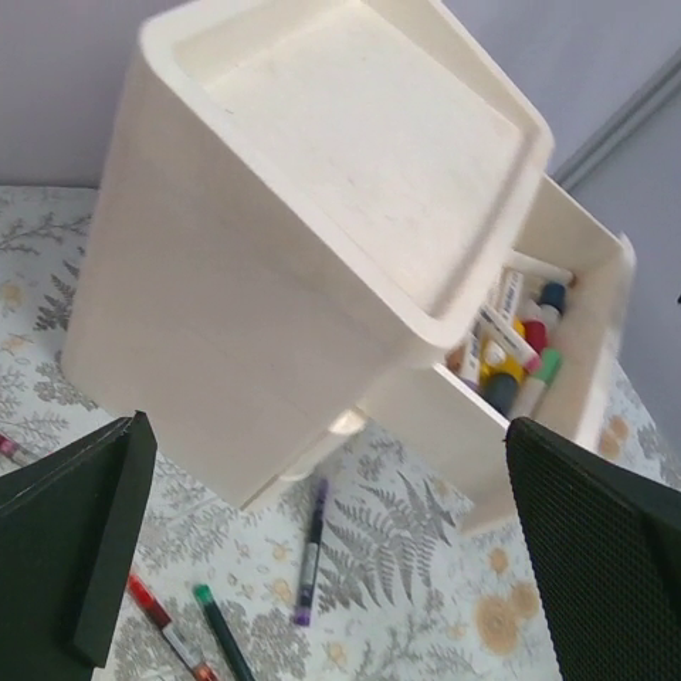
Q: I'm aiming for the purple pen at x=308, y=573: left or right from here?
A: Left.
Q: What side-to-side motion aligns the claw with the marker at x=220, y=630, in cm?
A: 7.4 centimeters left.
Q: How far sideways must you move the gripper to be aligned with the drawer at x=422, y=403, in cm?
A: 4.8 centimeters right.
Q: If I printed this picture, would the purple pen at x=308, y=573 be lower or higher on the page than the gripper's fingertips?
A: Lower.
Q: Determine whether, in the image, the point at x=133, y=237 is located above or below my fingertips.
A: Above.
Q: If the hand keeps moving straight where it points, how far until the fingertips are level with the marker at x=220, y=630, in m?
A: 0.033 meters.
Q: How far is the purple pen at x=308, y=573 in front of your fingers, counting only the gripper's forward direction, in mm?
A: 79 millimeters.
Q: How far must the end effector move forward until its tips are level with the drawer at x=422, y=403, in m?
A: 0.102 meters.
